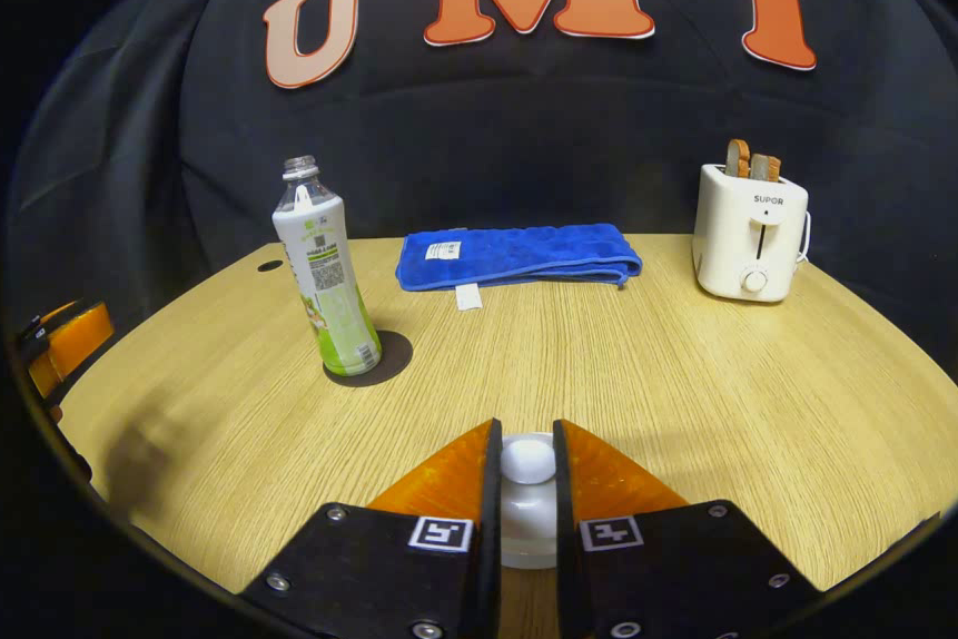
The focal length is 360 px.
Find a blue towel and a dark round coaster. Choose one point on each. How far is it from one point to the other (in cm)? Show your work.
Blue towel: pixel (576, 252), depth: about 54.4 cm
Dark round coaster: pixel (393, 363), depth: about 34.0 cm
Gap in the image plane: about 25.9 cm
Depth gap = 54.4 - 34.0 = 20.4 cm
Straight-line distance = sqrt(gap in the image plane^2 + depth gap^2) = sqrt(25.9^2 + 20.4^2) = 33.0 cm
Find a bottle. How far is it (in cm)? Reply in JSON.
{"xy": [309, 218], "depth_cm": 25.4}
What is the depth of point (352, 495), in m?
0.183
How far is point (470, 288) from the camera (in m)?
0.501
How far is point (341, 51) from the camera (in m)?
0.503
